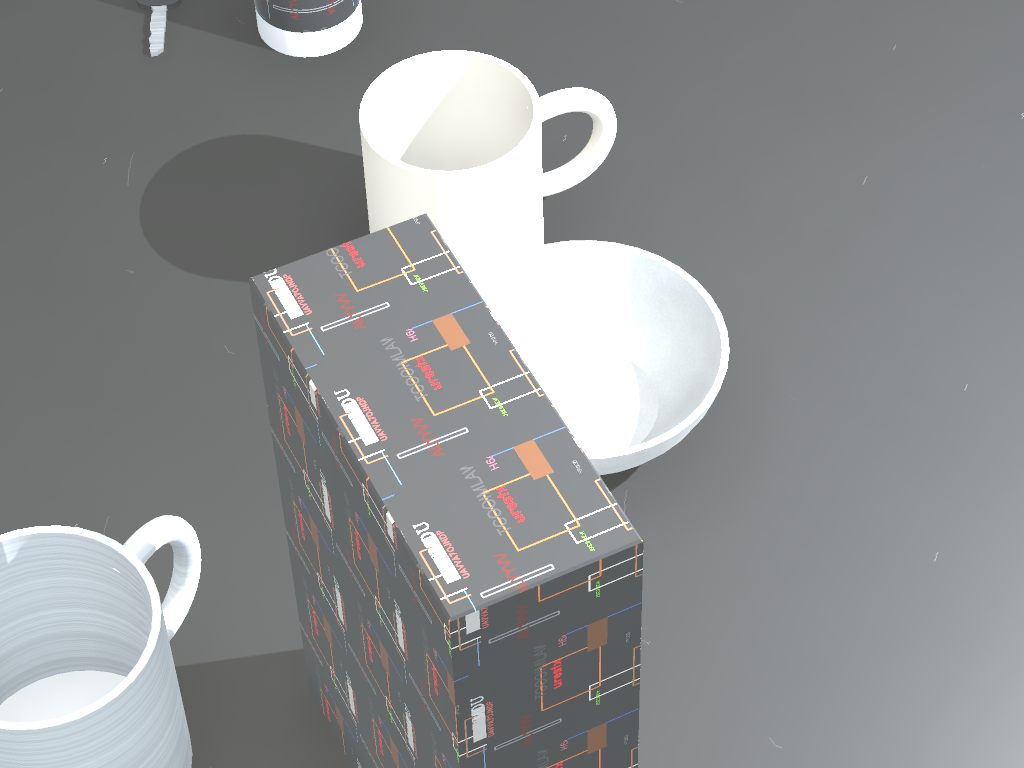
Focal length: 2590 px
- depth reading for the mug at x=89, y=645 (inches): 37.3
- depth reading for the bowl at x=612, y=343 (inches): 41.6
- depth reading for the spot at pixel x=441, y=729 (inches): 30.1
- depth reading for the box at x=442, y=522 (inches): 28.5
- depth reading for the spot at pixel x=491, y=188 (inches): 40.7
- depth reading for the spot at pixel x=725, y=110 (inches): 45.4
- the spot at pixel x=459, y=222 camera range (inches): 41.0
